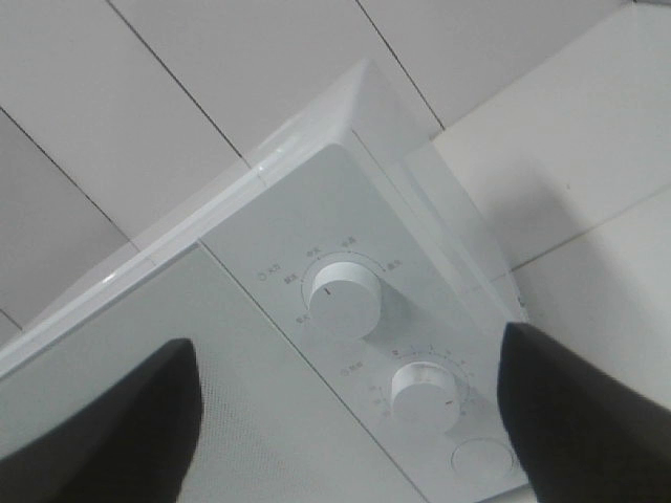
remaining TCP advance to the round button located at 346,296?
A) 12.2 centimeters
B) 55.3 centimeters
C) 5.7 centimeters
D) 25.9 centimeters
=> A
Where does the round button located at 346,296 sit laterally compared with the fingertips?
=> 0.8 centimeters right
